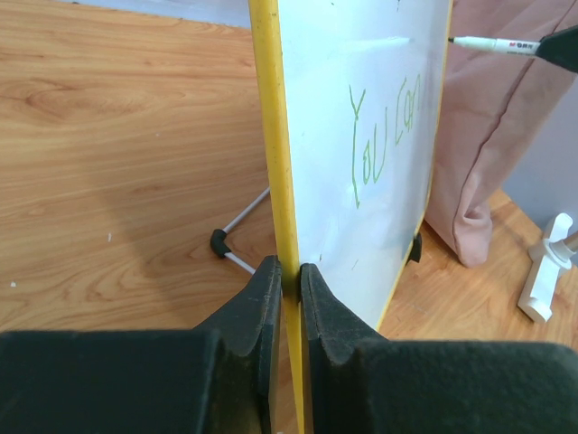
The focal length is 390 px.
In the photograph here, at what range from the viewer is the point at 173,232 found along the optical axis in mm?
300

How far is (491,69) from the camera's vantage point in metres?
0.398

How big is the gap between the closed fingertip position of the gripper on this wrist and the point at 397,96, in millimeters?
140

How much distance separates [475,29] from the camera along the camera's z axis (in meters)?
0.448

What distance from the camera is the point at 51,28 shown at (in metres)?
0.379

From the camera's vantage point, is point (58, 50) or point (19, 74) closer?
point (19, 74)

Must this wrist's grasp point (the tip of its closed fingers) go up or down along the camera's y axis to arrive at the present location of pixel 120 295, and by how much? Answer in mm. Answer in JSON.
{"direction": "down", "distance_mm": 30}

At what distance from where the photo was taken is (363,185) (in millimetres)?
199

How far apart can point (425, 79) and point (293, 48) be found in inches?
9.06

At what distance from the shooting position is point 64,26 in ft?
1.278

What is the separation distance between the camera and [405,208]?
0.327 meters

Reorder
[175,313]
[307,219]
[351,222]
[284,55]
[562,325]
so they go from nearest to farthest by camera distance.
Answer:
[284,55] < [307,219] < [351,222] < [175,313] < [562,325]

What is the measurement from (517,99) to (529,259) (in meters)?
0.309

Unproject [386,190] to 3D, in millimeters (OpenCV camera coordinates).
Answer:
(62, -17, 247)

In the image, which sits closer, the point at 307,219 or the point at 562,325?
the point at 307,219

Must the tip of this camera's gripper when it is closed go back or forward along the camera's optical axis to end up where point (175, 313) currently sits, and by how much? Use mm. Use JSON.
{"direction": "forward", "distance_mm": 111}

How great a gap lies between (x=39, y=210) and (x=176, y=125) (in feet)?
0.520

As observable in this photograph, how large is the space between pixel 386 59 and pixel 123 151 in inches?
9.01

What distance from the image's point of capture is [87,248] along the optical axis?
0.258 metres

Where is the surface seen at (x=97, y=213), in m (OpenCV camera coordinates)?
(-0.137, -0.002, 0.278)

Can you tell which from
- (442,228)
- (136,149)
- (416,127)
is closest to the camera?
(416,127)

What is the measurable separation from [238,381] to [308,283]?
0.071 m

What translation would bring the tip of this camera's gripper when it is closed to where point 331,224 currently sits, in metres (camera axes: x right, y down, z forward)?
(0.017, -0.017, 0.016)

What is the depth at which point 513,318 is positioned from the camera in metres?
0.459

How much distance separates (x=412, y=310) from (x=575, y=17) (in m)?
0.304

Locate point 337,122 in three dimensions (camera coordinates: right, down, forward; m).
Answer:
(0.019, -0.037, 0.153)
